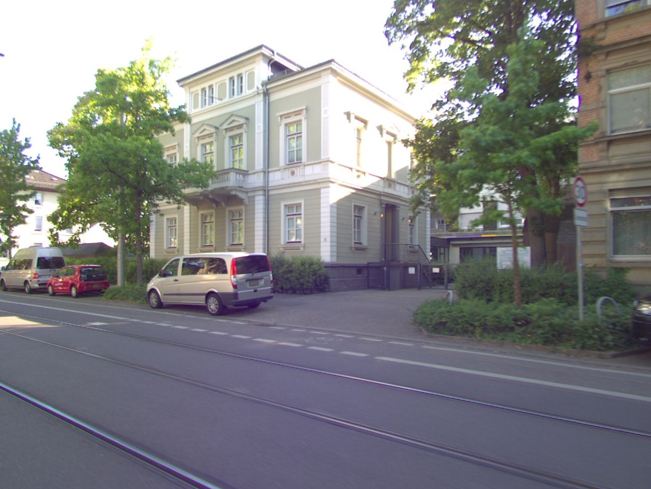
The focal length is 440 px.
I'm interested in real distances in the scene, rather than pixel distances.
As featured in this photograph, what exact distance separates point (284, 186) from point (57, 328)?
12774 millimetres

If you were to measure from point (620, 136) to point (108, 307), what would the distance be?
17.6m

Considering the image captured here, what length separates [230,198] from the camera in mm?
22724

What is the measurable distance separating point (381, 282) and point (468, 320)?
43.9ft

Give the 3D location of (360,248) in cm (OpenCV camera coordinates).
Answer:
(163, 18, 2147)

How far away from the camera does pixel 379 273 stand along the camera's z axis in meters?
22.9

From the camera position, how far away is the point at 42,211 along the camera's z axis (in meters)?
49.0

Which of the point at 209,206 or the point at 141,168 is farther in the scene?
the point at 209,206

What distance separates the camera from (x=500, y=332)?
9235 millimetres

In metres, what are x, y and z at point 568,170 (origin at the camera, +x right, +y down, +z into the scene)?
(12.07, -3.58, 23.40)

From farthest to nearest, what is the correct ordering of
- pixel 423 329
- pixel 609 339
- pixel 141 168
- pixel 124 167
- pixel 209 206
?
pixel 209 206, pixel 124 167, pixel 141 168, pixel 423 329, pixel 609 339

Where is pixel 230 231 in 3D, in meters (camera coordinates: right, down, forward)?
(-4.97, -0.64, 22.91)

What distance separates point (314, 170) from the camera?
65.6ft

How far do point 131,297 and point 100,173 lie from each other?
478 cm

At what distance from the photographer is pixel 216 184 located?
2196 cm

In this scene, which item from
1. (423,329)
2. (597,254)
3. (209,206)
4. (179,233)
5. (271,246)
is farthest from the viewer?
(179,233)

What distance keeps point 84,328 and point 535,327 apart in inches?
384

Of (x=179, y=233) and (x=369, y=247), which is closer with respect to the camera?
(x=369, y=247)

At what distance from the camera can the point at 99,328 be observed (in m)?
9.99

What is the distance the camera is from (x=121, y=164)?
16.0 metres

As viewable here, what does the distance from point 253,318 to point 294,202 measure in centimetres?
869

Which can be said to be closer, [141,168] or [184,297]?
[184,297]

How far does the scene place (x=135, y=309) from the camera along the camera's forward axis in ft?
50.6
